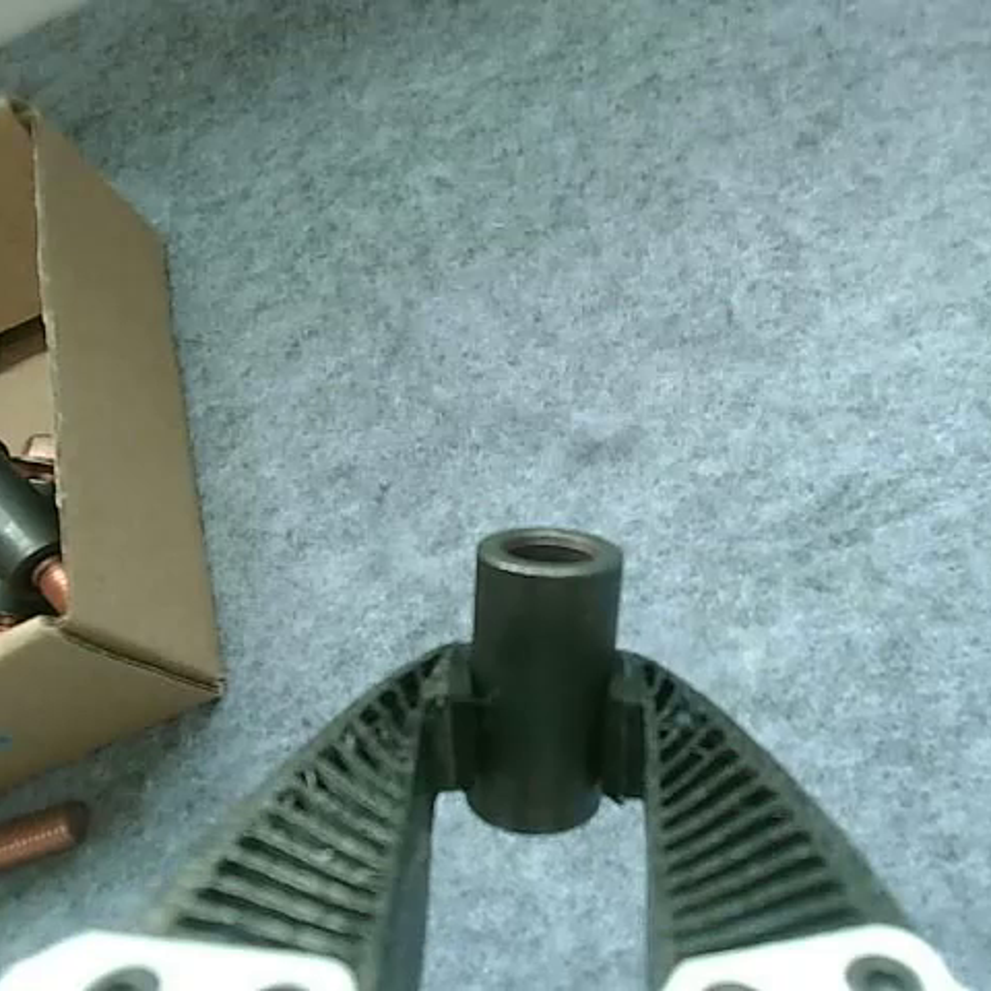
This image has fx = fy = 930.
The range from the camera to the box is 8 inches.
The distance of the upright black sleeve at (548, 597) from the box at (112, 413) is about 6 inches.
